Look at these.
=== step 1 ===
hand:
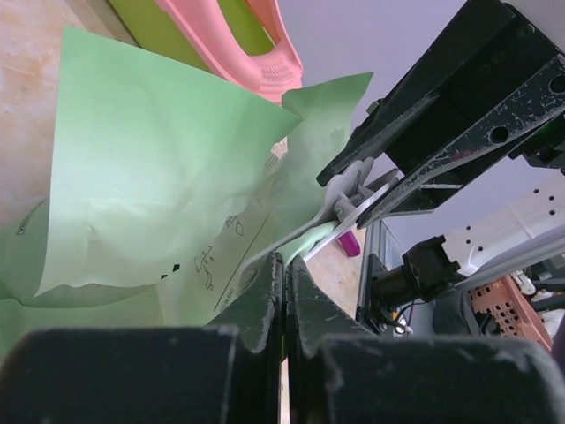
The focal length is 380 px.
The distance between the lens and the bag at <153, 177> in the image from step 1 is 6.3 inches.
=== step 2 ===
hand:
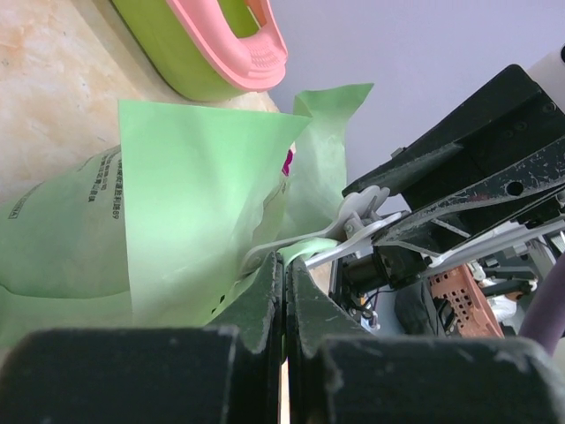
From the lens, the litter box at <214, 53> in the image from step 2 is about 16.1 inches away.
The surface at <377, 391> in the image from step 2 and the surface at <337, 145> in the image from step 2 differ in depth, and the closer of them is the surface at <377, 391> in the image from step 2.
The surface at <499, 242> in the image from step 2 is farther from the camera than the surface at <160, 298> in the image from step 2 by 27.1 inches.
